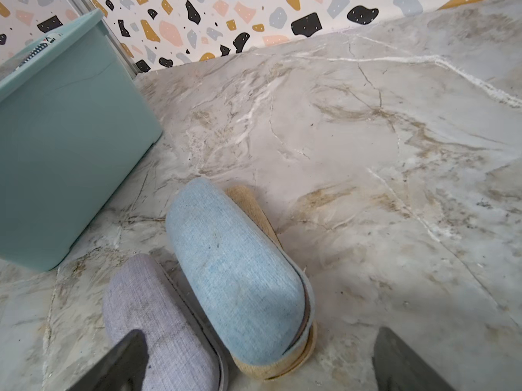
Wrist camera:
From the wrist camera, does the teal tub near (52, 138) show up left or right of the gripper? left
Estimate how far from the lens the teal tub is. In cm, please. 31.1 cm
